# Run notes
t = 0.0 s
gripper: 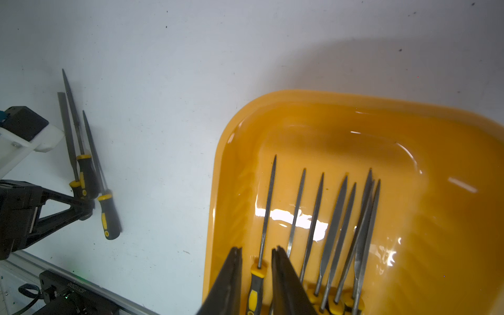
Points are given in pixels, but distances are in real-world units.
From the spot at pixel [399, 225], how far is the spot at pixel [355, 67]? 0.131 meters.
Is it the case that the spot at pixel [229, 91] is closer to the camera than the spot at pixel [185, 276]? Yes.
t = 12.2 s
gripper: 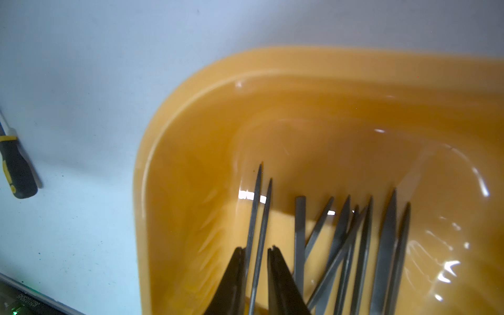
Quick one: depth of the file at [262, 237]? 0.124 meters.
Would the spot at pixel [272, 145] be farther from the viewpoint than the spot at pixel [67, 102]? No.
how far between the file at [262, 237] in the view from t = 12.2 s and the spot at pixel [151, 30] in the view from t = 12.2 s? 0.148 meters.
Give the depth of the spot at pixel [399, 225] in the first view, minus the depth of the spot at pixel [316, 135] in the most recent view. 0.052 meters.
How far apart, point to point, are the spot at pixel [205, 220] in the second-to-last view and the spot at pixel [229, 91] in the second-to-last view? 0.141 meters.
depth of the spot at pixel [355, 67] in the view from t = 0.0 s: 0.145 meters.
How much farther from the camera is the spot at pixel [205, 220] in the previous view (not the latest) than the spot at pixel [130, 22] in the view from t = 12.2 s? 0.097 meters.
